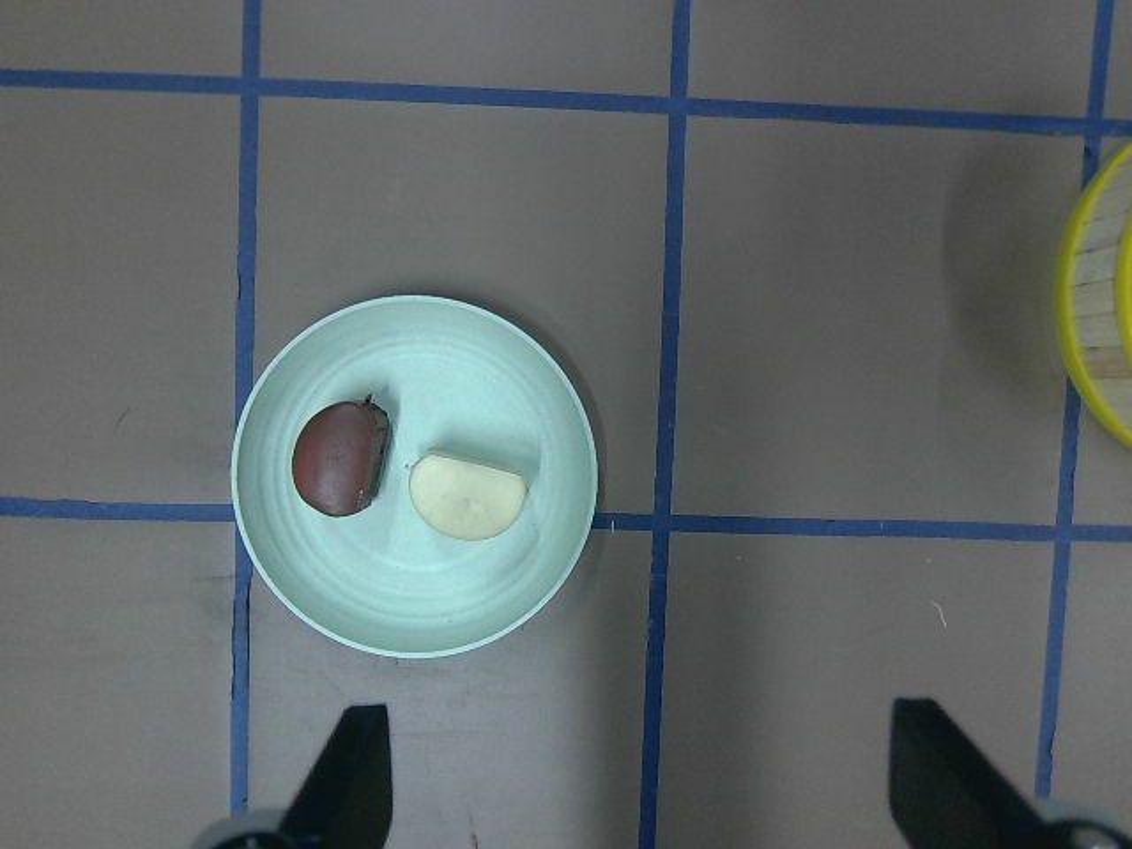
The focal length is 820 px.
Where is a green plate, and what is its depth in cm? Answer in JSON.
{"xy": [466, 384], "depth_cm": 46.8}
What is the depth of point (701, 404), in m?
0.477
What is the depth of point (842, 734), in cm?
49.1
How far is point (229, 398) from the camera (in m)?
0.467
